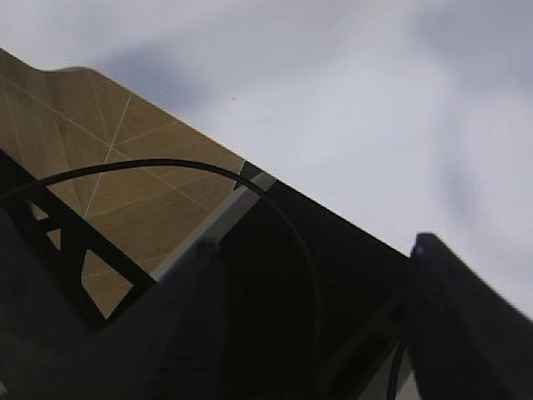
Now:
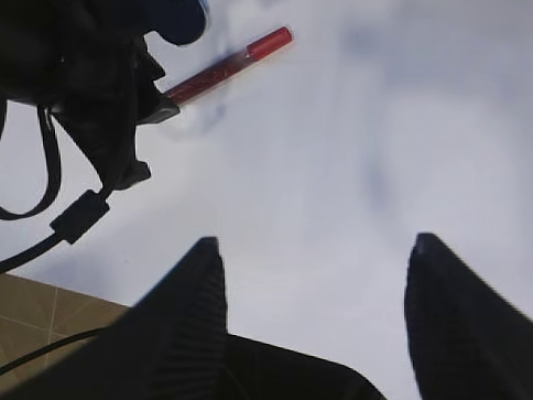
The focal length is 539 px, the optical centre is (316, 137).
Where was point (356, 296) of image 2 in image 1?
[497, 217]
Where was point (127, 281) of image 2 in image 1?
[229, 119]
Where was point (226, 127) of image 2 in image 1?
out of view
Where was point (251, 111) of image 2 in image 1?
out of view
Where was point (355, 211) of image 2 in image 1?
[532, 117]
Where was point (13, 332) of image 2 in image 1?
[77, 137]
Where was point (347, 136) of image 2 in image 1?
out of view
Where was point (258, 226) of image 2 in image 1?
[399, 101]
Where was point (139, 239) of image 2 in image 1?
[253, 77]
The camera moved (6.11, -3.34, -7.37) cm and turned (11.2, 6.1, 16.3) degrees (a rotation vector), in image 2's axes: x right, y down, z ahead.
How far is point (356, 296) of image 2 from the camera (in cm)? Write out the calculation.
In image 1: (497, 217)
Lens distortion: small
Corrected for the turn = (497, 217) rotated by (-11.2, -6.1, -16.3) degrees = (472, 276)
Disparity in x = 472 - 356 = 116 px
Pixels from centre = 472 - 316 = 156 px
Depth = (focal length * move right - pixels from centre * move ahead) / disparity = (539 * 6.11 - 156 * (-7.37)) / 116 = (3293.29 - (-1149.72)) / 116 = 4443.01 / 116 = 38.3 cm
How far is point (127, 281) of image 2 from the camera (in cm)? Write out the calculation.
In image 1: (229, 119)
Lens distortion: small
Corrected for the turn = (229, 119) rotated by (-11.2, -6.1, -16.3) degrees = (181, 259)
Disparity in x = 181 - 127 = 54 px
Pixels from centre = 181 - 316 = -135 px
Depth = (focal length * move right - pixels from centre * move ahead) / disparity = (539 * 6.11 - (-135) * (-7.37)) / 54 = (3293.29 - 994.95) / 54 = 2298.34 / 54 = 42.6 cm
